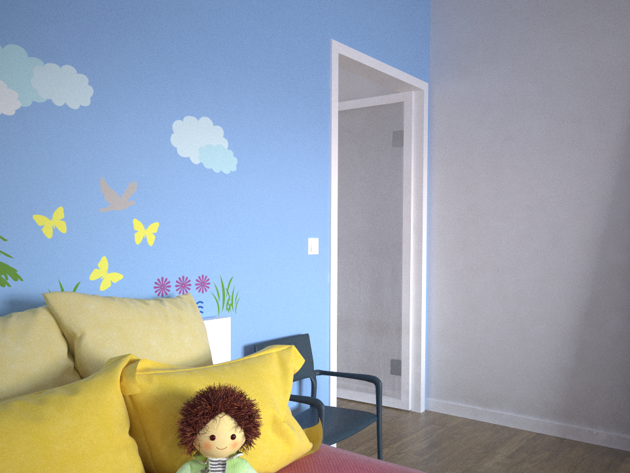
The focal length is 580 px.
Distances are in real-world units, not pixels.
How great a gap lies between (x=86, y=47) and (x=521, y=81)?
2.48 meters

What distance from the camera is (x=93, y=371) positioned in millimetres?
1571

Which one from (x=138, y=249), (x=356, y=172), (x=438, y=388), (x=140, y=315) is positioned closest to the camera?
(x=140, y=315)

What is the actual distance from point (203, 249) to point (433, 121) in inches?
81.3

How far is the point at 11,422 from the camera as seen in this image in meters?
1.14

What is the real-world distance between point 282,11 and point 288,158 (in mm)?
663

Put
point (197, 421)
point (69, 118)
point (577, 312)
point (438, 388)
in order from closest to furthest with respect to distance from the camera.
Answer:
1. point (197, 421)
2. point (69, 118)
3. point (577, 312)
4. point (438, 388)

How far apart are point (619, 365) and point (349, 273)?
1740 mm

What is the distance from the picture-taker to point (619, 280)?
3.08 m

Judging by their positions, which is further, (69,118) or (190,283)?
(190,283)

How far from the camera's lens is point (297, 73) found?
277 centimetres

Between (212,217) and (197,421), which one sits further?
(212,217)

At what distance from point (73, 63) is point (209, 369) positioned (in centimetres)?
109

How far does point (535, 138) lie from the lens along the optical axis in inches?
133

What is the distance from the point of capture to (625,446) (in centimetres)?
304

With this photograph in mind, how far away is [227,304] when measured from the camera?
94.8 inches

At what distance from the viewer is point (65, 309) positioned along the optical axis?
1605mm

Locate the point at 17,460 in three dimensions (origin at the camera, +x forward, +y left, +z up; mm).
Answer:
(1096, 571, -428)

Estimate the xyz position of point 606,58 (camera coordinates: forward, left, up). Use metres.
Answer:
(3.15, -1.57, 0.95)

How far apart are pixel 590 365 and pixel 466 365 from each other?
0.73 metres

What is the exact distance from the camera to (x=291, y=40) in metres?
2.73

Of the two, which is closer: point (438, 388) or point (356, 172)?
point (438, 388)

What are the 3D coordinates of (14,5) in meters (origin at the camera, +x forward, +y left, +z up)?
(1.75, 0.89, 0.68)
